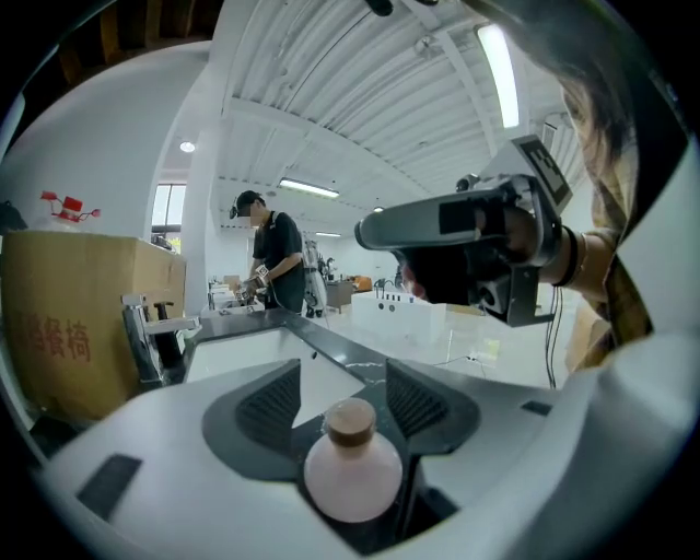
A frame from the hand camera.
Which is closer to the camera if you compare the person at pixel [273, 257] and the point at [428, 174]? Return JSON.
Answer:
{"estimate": "person at pixel [273, 257]"}
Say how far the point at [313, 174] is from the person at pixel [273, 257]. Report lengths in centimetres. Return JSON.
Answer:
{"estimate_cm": 249}
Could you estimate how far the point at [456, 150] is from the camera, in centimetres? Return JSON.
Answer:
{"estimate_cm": 193}
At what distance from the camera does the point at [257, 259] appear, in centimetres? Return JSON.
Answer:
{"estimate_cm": 126}
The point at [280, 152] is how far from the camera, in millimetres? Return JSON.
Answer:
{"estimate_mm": 2027}
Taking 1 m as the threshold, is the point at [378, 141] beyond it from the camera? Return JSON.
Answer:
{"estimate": true}
